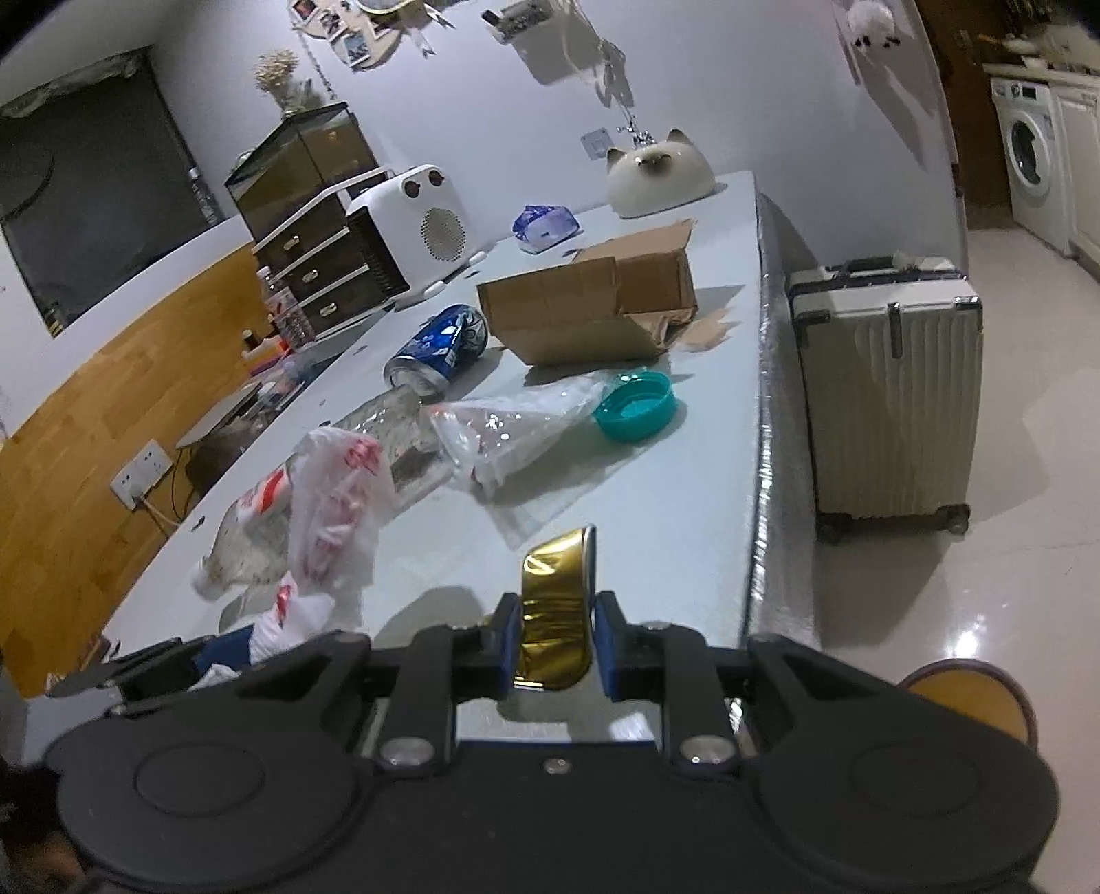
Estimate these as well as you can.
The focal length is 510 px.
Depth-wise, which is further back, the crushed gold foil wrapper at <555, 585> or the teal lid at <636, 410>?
The teal lid
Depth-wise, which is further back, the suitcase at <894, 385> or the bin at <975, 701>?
The suitcase
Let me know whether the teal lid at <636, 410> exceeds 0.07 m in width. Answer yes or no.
No
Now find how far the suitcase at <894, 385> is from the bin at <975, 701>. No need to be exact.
52 cm
